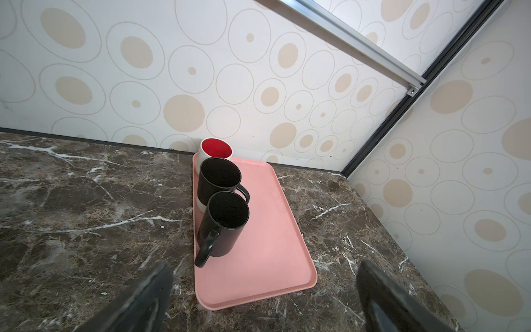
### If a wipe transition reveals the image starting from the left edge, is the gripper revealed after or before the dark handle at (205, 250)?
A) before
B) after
B) after

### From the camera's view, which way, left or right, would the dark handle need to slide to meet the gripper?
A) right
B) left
A) right

